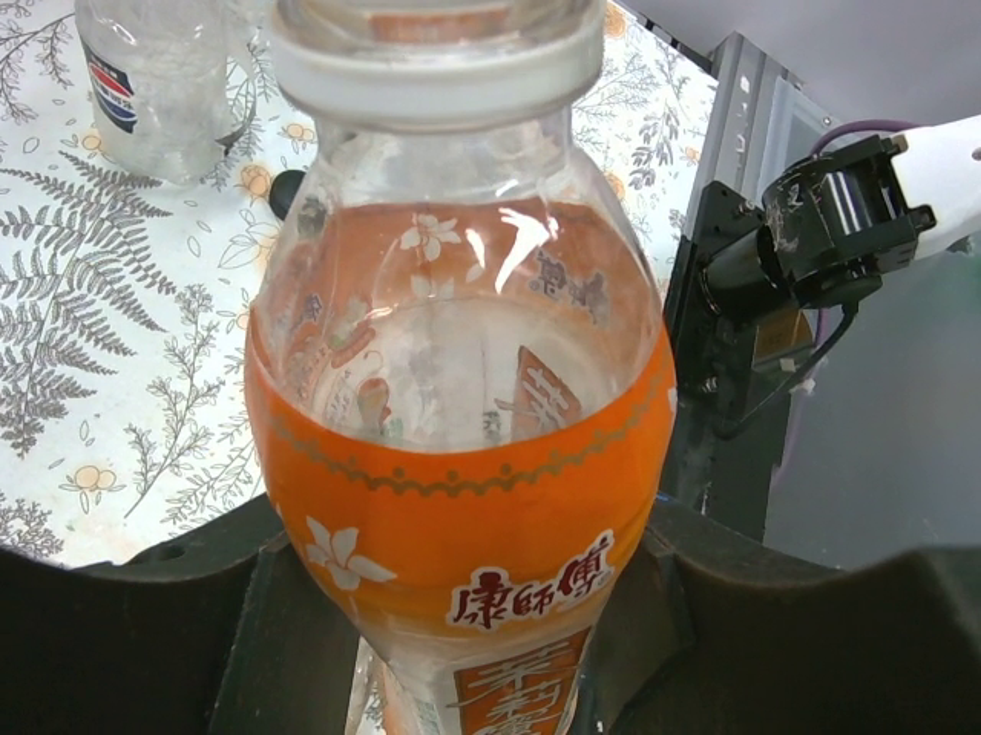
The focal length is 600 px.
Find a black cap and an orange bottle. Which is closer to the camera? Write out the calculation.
Black cap: pixel (278, 192), depth ~ 34.2 cm
Orange bottle: pixel (462, 371), depth ~ 6.3 cm
Comparison: 6.3 < 34.2
Answer: orange bottle
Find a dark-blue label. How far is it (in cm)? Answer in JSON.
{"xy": [111, 83], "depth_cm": 25.4}
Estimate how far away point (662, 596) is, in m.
0.065
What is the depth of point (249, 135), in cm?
35.3
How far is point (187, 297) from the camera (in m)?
0.313
